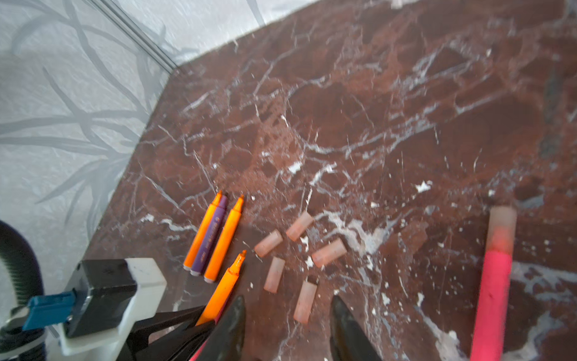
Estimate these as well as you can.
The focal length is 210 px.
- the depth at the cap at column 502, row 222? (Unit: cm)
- It's 17.4cm away.
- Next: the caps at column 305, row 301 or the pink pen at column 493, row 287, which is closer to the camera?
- The pink pen.
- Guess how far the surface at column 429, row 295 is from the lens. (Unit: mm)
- Its depth is about 185mm.
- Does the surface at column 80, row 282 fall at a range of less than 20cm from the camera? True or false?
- True
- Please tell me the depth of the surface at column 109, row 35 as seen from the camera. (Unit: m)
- Estimated at 0.605m.
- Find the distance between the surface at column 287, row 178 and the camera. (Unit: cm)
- I'd say 30.6cm.
